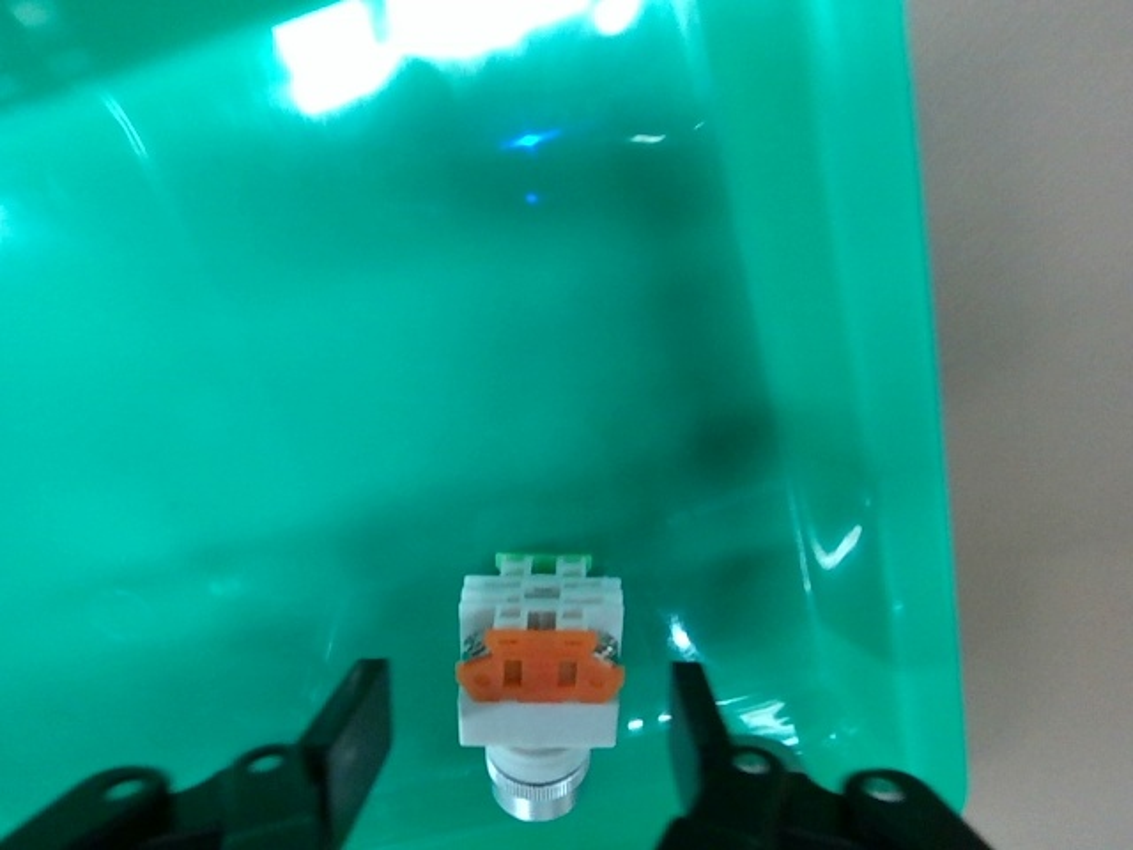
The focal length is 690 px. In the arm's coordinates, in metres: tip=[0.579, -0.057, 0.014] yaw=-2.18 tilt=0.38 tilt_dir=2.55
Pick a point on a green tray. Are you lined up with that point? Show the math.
Green tray: at (411, 291)
Going straight down, the gripper lands at: (529, 692)
Gap right in the image ≈ -0.021 m
Gap up in the image ≈ 0.091 m
Image right, in the arm's axes = (cos(yaw), sin(yaw)) = (cos(-2.18), sin(-2.18)) = (-0.572, -0.820)
Image up, in the arm's axes = (-sin(yaw), cos(yaw)) = (0.820, -0.572)
Move = gap right × image right + gap up × image up = -0.021 × (-0.572, -0.820) + 0.091 × (0.820, -0.572) = (0.087, -0.035) m
Goal = tip + move = (0.579, -0.057) + (0.087, -0.035) = (0.666, -0.092) m
Length of the move = √(0.087² + (-0.035)²) = 0.094 m
Lined up (within 0.02 m)? 0.094 ≥ 0.02, so no
